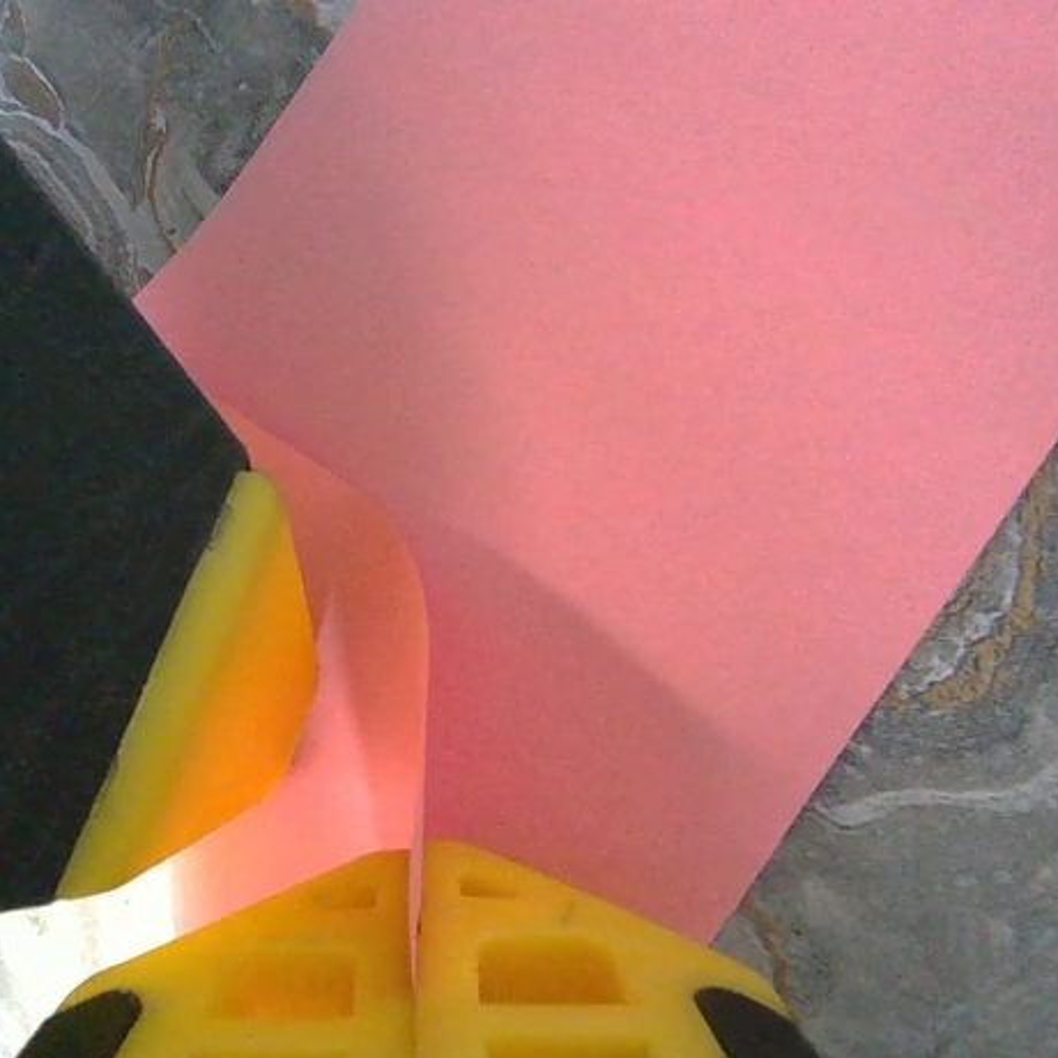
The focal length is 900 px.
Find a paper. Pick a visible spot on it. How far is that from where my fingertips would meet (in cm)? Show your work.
Where the fingertips would meet: pixel (417, 893), depth ~ 9.3 cm
Paper: pixel (693, 316), depth ~ 9.9 cm
Forward = object depth - fingertip depth = 9.9 - 9.3 = 0.6 cm
Right of the fingertips ~ 3.0 cm
Down from the fingertips ~ -6.2 cm
Distance = sqrt(forward**2 + right**2 + down**2) = sqrt(0.6**2 + 3.0**2 + (-6.2)**2) = 6.9 cm
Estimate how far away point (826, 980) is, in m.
0.085
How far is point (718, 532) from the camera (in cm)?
9.4
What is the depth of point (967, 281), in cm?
9.2
